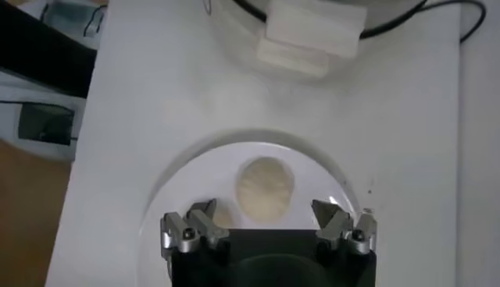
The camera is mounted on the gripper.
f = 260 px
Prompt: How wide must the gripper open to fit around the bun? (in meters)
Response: 0.083 m

